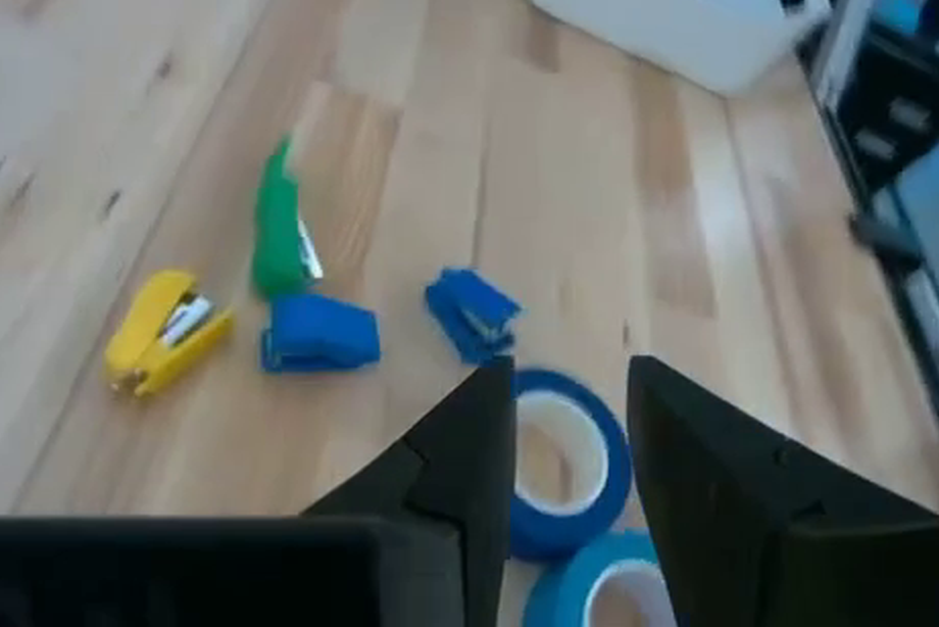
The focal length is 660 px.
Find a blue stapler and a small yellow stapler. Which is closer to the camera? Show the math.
Blue stapler: pixel (472, 309), depth ≈ 25.2 cm
Small yellow stapler: pixel (176, 325), depth ≈ 21.0 cm
Comparison: 21.0 < 25.2
Answer: small yellow stapler
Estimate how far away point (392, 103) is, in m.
0.332
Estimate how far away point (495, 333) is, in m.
0.254
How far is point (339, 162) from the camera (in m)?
0.296
